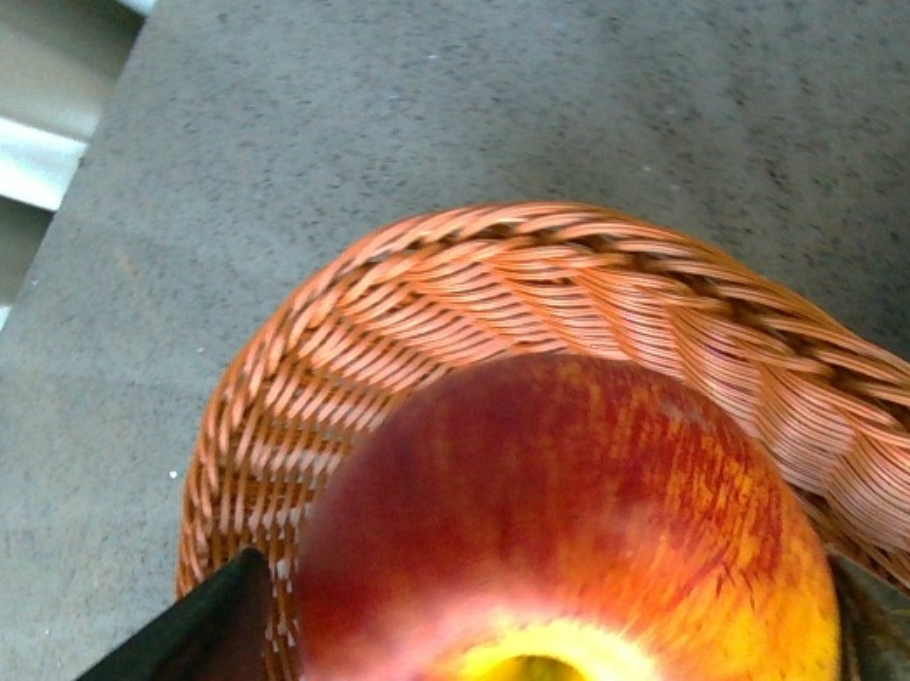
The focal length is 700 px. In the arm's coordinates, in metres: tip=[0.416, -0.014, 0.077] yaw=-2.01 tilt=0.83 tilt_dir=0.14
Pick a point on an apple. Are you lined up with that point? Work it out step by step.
Apple: at (568, 610)
Going straight down, the gripper lands at: (532, 574)
Offset right in the picture ≈ 0.013 m
Offset up in the picture ≈ -0.003 m
Picture right, in the arm's axes = (cos(yaw), sin(yaw)) = (cos(-2.01), sin(-2.01)) = (-0.425, -0.905)
Picture up, in the arm's axes = (-sin(yaw), cos(yaw)) = (0.905, -0.425)
Move = offset right × picture right + offset up × picture up = 0.013 × (-0.425, -0.905) + (-0.003) × (0.905, -0.425) = (-0.008, -0.010) m
Goal = tip + move = (0.416, -0.014) + (-0.008, -0.010) = (0.408, -0.024) m
Length of the move = √((-0.008)² + (-0.010)²) = 0.013 m
Lined up (within 0.02 m)? 0.013 < 0.02, so yes
